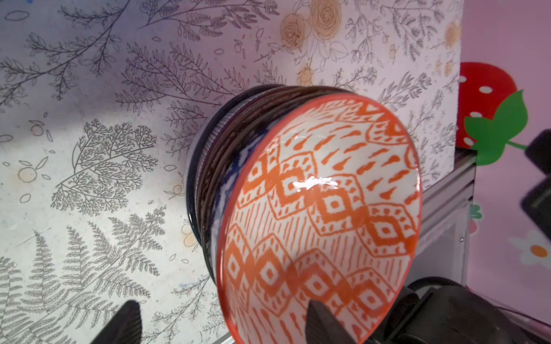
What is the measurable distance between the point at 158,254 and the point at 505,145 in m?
0.525

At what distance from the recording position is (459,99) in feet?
1.652

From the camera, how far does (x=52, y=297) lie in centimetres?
16.4

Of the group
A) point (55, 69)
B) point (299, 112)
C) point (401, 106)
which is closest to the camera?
point (299, 112)

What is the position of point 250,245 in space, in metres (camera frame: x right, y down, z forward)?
(-0.016, 0.039, 0.158)

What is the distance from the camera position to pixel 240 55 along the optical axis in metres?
0.211

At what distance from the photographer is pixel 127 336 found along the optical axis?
75mm

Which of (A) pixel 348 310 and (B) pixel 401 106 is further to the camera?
(B) pixel 401 106

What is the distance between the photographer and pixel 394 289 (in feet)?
0.530

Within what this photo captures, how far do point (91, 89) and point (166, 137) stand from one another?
5.6 centimetres

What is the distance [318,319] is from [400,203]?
95mm

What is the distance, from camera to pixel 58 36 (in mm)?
135

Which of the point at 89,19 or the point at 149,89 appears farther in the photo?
the point at 149,89

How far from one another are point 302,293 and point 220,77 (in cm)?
15.0

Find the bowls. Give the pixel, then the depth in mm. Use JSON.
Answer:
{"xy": [318, 207], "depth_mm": 180}

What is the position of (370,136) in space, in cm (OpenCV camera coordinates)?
(4.4, -1.6, 14.2)

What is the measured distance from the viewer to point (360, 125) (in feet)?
0.446

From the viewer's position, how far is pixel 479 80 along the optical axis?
475 millimetres
